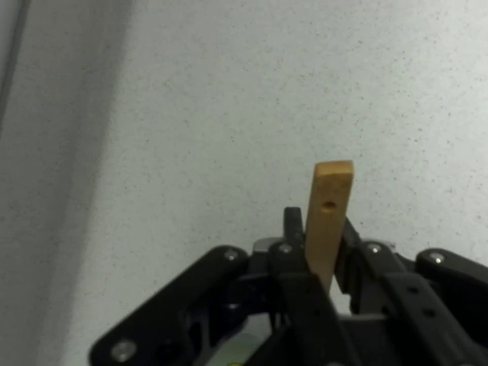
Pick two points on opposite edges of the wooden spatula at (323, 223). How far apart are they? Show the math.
Real size ≈ 1.3 cm
Endpoints: (306, 221), (343, 227)
Apparent size = √((343 − 306)² + (227 − 221)²) = 37 px
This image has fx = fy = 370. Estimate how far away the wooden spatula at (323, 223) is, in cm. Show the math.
Depth = focal length × real size ÷ apparent size = 370 × 1.3 ÷ 37 = 13.0 cm
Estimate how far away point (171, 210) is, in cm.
38.1
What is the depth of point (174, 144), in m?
0.392
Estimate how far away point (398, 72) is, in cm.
31.6
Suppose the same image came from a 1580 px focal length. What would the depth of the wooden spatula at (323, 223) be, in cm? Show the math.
Depth = focal length × real size ÷ apparent size = 1580 × 1.3 ÷ 37 = 55.5 cm
